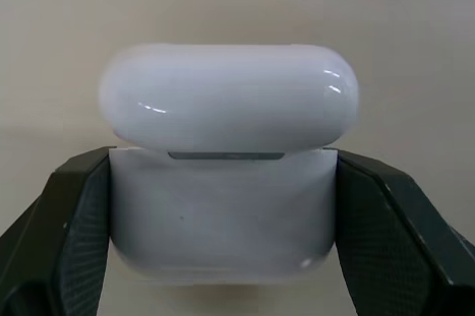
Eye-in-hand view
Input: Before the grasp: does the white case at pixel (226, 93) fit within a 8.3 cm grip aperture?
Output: Yep.
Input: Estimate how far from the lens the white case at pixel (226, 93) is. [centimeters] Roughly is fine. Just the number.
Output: 7
